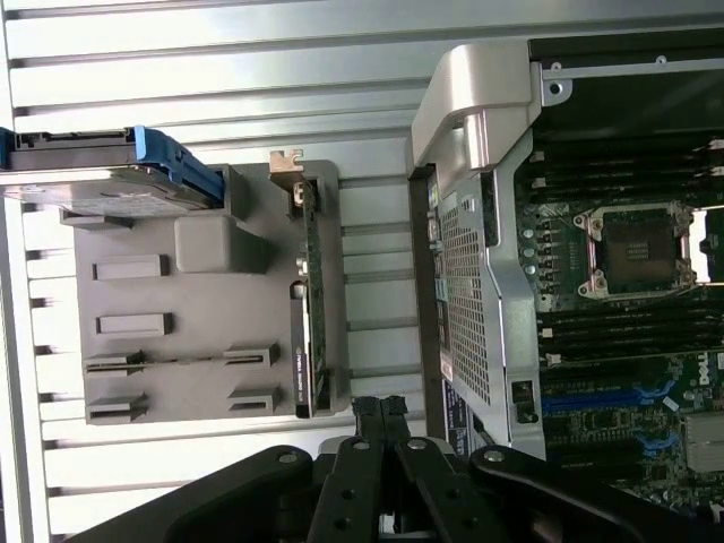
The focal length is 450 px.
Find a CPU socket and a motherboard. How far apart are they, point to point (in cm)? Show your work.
CPU socket: pixel (637, 243), depth ≈ 35.1 cm
Motherboard: pixel (619, 217), depth ≈ 35.1 cm
Difference across the image ≈ 2.5 cm
Depth difference = 35.1 - 35.1 = 0.0 cm
Distance = sqrt(difference across the image^2 + depth difference^2) = sqrt(2.5^2 + 0.0^2) = 2.5 cm
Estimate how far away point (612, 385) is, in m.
0.352
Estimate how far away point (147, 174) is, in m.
0.221
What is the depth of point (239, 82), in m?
0.364
